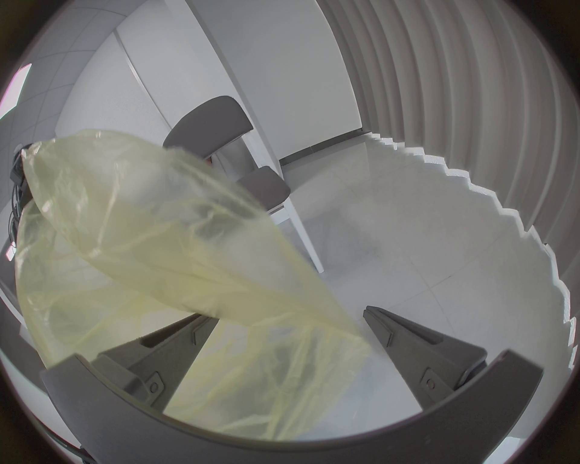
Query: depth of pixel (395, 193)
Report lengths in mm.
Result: Depth: 833 mm.
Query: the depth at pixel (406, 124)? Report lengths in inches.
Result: Looks like 36.3 in.
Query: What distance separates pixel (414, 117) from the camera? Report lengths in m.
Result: Its depth is about 0.842 m.
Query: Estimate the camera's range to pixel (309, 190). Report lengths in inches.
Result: I'd say 48.3 in.
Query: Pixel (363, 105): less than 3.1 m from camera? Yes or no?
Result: Yes
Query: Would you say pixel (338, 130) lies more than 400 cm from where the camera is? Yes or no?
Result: No
